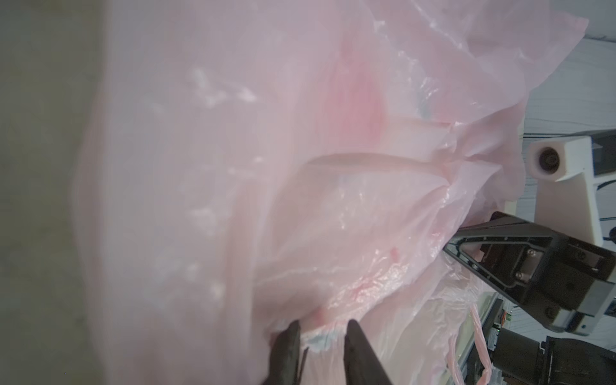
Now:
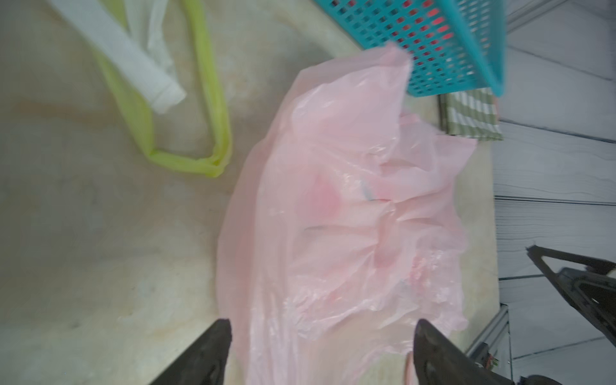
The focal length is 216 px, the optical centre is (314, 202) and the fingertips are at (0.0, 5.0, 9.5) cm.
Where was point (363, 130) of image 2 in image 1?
out of view
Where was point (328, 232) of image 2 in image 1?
[372, 165]
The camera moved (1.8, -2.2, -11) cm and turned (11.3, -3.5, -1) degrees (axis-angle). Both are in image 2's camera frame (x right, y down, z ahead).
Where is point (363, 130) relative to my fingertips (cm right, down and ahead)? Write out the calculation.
Match in image 1: out of view, so can't triangulate
Depth ≈ 18.0 cm
Right of the camera ≈ 4.1 cm
Down from the camera ≈ -5.6 cm
From the fingertips = (right, down, depth) − fingertips = (4.1, -5.6, 18.0) − (0.0, 5.0, 9.5) = (4.1, -10.6, 8.5) cm
Between the fingers? no
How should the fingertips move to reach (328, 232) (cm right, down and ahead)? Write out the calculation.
Match in image 1: (372, 165)
Lens distortion: small
Corrected for the turn = (372, 165) rotated by (-11.3, 3.5, 1) degrees = (386, 209)
Disparity in x = 386 − 328 = 58 px
Pixels from centre = 386 − 314 = 72 px
Depth = (focal length × move right − pixels from centre × move ahead) ÷ disparity = (216 × 1.8 − 72 × (-11)) ÷ 58 = (388.8 − (-792)) ÷ 58 = 1180.8 ÷ 58 = 20.4 cm
Right of the camera = (x − centre x) × depth ÷ focal length = (328 − 314) × 20.4 ÷ 216 = 1.3 cm
Down from the camera = (y − centre y) × depth ÷ focal length = (232 − 202) × 20.4 ÷ 216 = 2.8 cm
From the fingertips = (right, down, depth) − fingertips = (1.3, 2.8, 20.4) − (0.0, 5.0, 9.5) = (1.3, -2.2, 10.9) cm
Between the fingers? no
